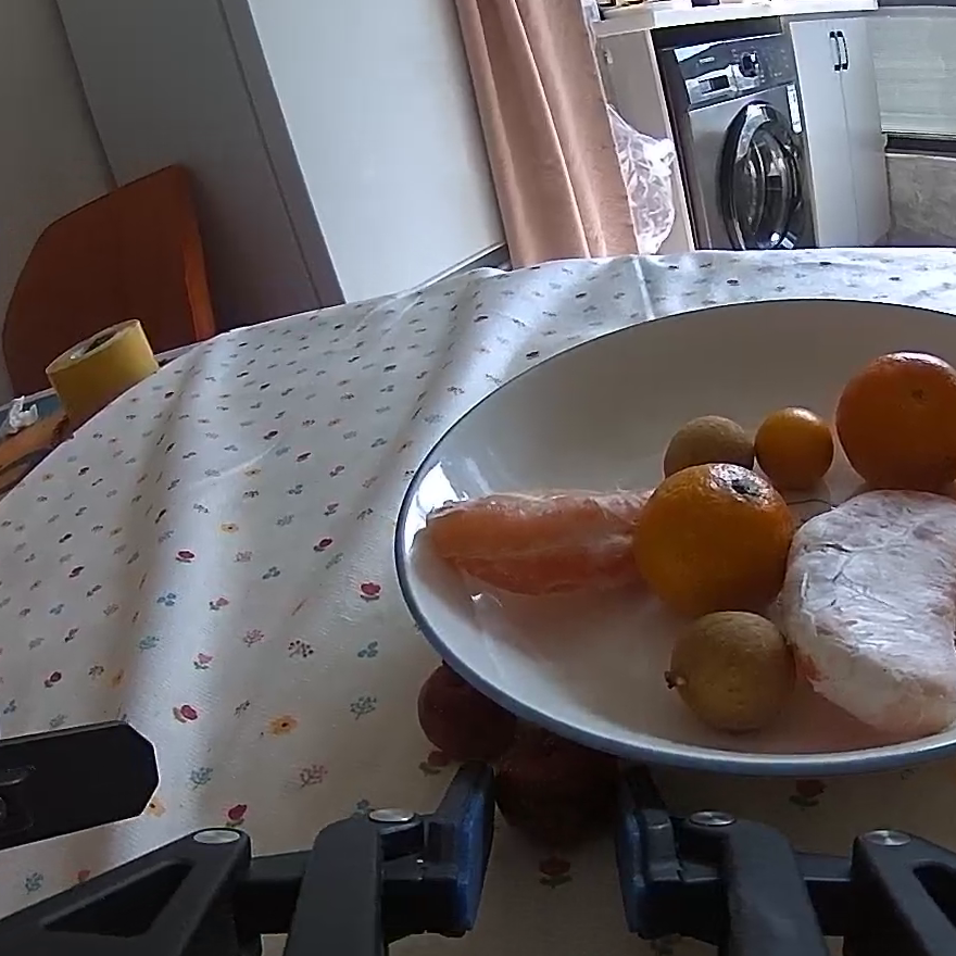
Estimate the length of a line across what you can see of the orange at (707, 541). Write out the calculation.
Real span: about 3.7 cm
Edge pixels: (633, 541), (790, 541)
Apparent span = 790 - 633 = 157 px
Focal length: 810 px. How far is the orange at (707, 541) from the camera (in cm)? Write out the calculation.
Depth = focal length * real span / apparent span = 810 * 3.7 / 157 = 19.1 cm
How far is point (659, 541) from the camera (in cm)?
19.0
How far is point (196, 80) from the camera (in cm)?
85.2
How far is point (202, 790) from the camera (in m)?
0.199
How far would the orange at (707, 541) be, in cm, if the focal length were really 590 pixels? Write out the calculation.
Depth = focal length * real span / apparent span = 590 * 3.7 / 157 = 13.9 cm
